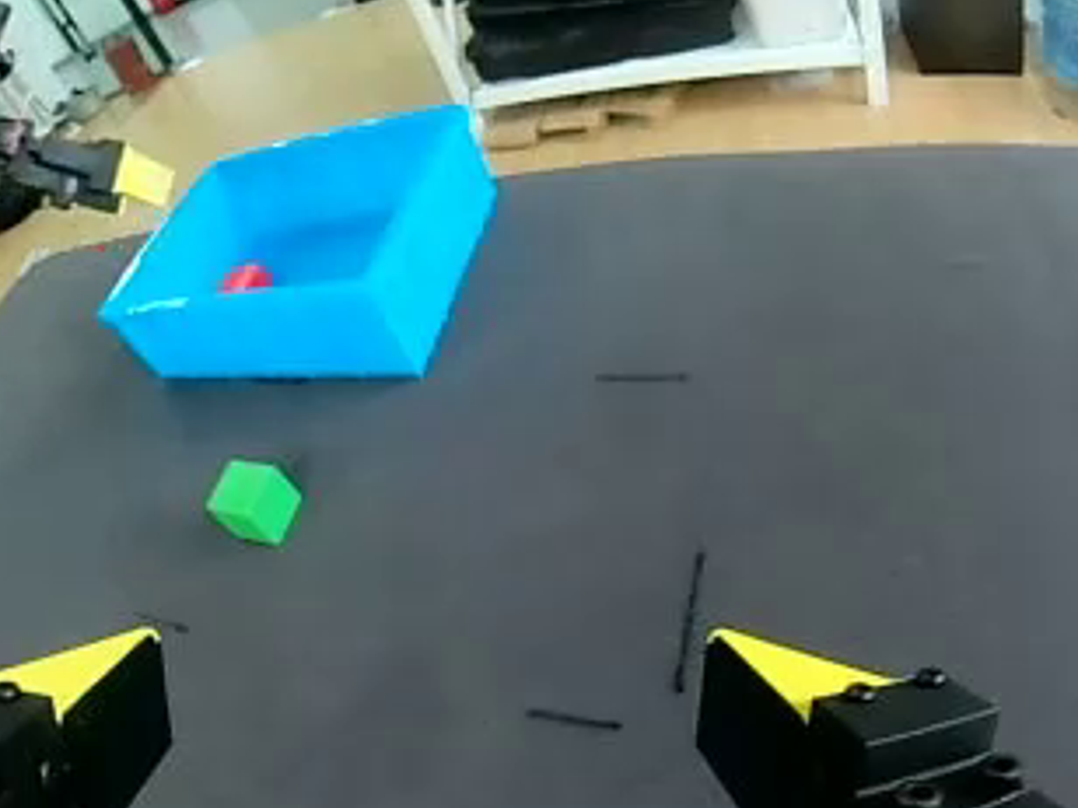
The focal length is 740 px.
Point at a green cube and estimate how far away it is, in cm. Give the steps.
Location: (253, 501)
Edges: (219, 477), (294, 522)
Apparent span = sqrt((294 - 219)^2 + (522 - 477)^2) = 87 px
Actual span: about 4.5 cm
Distance from the camera = focal length * actual span / apparent span = 740 * 4.5 / 87 = 38.3 cm
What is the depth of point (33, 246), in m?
3.050
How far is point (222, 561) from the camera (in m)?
0.372
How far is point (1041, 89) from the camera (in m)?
1.342
